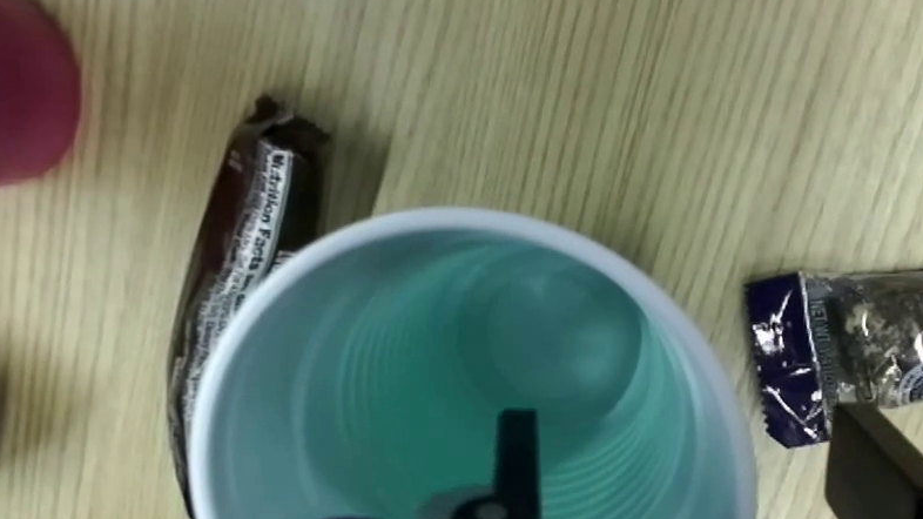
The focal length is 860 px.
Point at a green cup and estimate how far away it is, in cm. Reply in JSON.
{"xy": [452, 315], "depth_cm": 23.7}
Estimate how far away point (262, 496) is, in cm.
15.7
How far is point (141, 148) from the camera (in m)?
0.258
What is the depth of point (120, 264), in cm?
26.8
